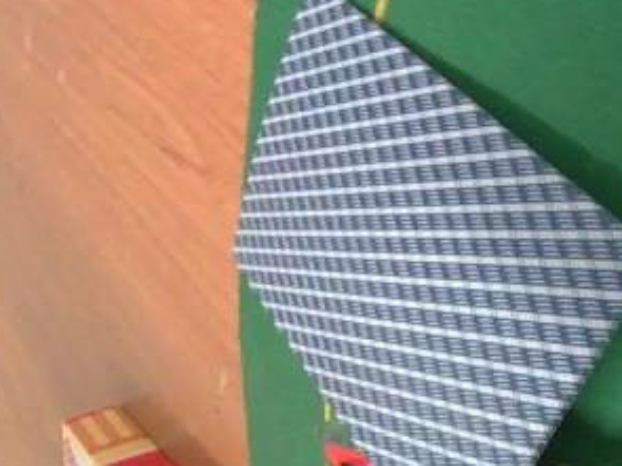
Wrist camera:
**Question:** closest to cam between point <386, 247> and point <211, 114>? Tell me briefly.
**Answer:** Of point <386, 247> and point <211, 114>, nearest the camera position is point <386, 247>.

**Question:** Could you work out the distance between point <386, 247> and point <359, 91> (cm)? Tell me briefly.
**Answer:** The estimated distance from point <359, 91> to point <386, 247> is 2.6 centimetres.

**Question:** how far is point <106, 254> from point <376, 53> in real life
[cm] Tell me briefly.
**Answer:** The real-world distance between point <376, 53> and point <106, 254> is approximately 16.9 centimetres.

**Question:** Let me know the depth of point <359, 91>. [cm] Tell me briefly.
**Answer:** Point <359, 91> is at a depth of 13.4 centimetres.

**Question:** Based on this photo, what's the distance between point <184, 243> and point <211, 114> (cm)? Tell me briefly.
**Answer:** The actual distance between point <184, 243> and point <211, 114> is close to 4.1 centimetres.

